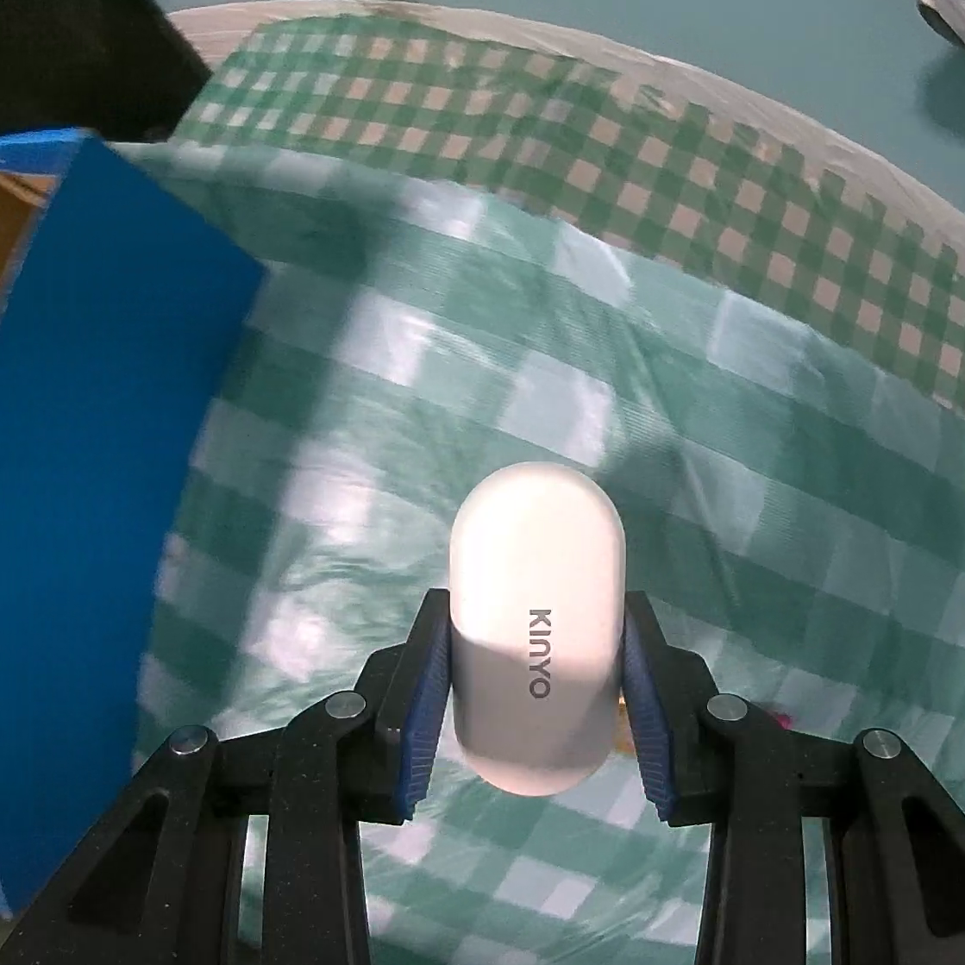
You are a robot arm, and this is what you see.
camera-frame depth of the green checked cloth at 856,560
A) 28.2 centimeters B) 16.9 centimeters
B
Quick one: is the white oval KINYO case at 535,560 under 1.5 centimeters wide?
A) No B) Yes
A
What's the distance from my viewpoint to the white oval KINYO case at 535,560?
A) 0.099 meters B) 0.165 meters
A
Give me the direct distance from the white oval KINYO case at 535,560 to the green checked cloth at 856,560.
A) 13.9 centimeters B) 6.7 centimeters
A
